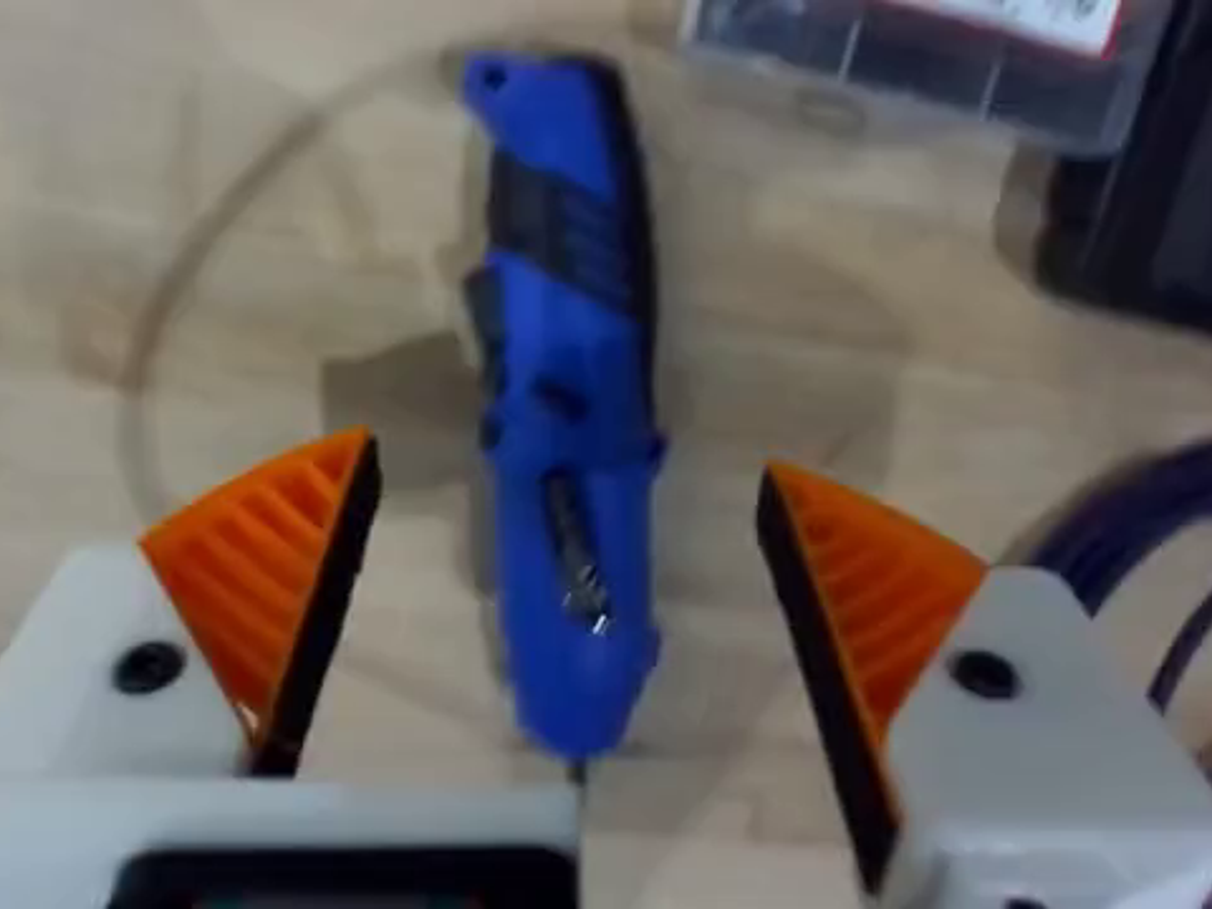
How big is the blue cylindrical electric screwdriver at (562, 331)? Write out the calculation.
Physical span ≈ 20.1 cm
Opposite edges: (546, 58), (589, 761)
Span in pixels = sqrt((589 - 546)^2 + (761 - 58)^2) = 704 px
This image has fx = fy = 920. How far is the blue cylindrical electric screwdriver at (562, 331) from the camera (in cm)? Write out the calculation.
Depth = focal length * physical span / span in pixels = 920 * 20.1 / 704 = 26.3 cm
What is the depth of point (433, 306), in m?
0.28
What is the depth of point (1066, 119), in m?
0.26
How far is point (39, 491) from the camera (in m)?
0.28
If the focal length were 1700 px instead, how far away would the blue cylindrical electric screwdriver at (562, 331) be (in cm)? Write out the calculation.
Depth = focal length * physical span / span in pixels = 1700 * 20.1 / 704 = 48.5 cm
